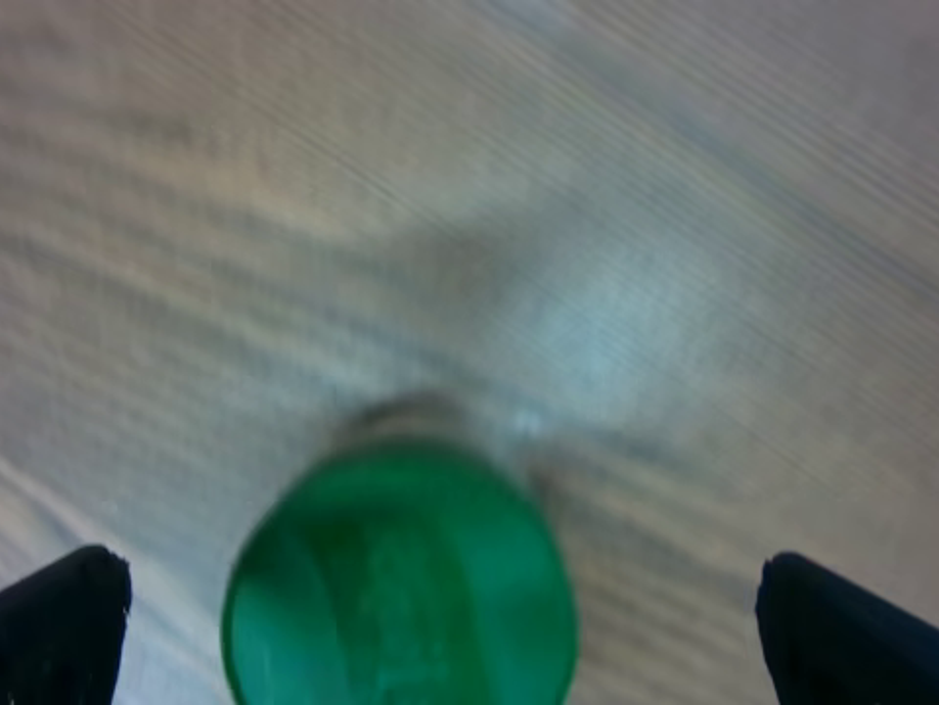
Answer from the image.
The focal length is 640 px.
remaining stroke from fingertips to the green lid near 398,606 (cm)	1
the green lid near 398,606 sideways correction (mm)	10 left
